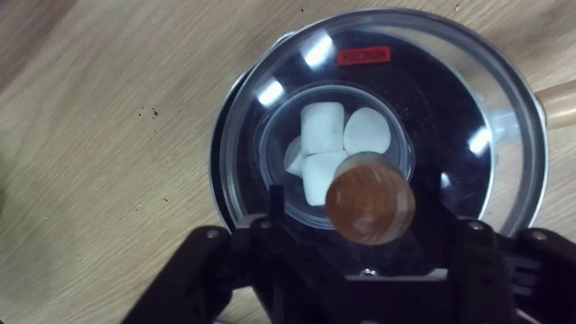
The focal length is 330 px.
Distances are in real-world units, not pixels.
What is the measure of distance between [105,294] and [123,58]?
0.775 ft

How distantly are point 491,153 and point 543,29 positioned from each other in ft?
0.432

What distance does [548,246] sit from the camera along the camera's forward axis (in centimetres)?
10.8

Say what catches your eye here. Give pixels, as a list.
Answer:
- brown knob (371, 205)
- clear lid (422, 109)

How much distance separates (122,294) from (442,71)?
34.9 centimetres

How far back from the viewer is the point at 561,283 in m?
0.107

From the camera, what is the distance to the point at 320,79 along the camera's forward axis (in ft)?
0.626

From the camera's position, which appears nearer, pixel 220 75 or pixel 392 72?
pixel 392 72

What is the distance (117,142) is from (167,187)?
61mm

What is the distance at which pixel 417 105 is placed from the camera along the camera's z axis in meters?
0.178

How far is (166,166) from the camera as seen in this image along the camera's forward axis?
0.299 m

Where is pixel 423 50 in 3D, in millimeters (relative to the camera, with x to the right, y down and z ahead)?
(69, -57, 171)

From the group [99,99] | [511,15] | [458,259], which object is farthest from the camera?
[99,99]

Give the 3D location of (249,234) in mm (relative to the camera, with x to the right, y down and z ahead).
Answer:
(-14, 26, 119)

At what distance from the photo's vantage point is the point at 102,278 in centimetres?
33.9

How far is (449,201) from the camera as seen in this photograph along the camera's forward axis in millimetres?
181

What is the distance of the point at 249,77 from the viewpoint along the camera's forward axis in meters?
0.189

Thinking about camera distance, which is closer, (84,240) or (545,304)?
(545,304)
